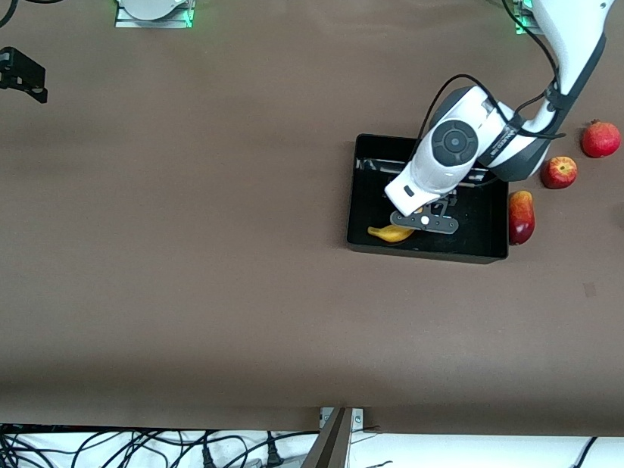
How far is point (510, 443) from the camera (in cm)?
95.7
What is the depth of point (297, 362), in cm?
99.9
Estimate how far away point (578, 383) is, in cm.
98.5
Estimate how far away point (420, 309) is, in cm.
103.6
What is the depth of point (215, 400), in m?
0.976
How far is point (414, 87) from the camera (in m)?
1.204
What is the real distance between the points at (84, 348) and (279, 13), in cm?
89.7
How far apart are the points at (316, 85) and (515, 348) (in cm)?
74.3
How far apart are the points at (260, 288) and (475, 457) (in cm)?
53.6
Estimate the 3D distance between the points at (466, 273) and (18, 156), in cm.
105.7
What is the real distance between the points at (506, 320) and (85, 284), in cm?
89.0
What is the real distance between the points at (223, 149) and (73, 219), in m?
0.359
